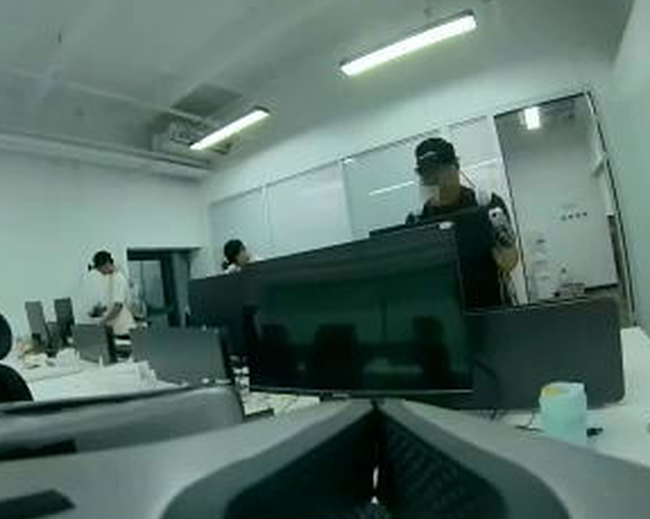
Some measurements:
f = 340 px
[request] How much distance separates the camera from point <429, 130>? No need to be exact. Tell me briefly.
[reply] 298 cm, roughly.
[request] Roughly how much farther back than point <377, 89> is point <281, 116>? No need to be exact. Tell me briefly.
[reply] 74 cm, approximately.
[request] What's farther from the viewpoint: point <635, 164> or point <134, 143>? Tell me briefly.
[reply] I think point <134, 143>.
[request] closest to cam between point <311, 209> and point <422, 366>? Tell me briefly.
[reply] Point <422, 366> is nearer the lens.
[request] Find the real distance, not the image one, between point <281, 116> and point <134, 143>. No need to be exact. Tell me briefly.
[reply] Just about 208 cm.
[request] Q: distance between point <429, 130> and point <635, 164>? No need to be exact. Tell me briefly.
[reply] Just about 185 cm.
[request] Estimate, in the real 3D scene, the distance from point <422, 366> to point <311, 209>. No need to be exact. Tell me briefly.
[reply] About 328 cm apart.
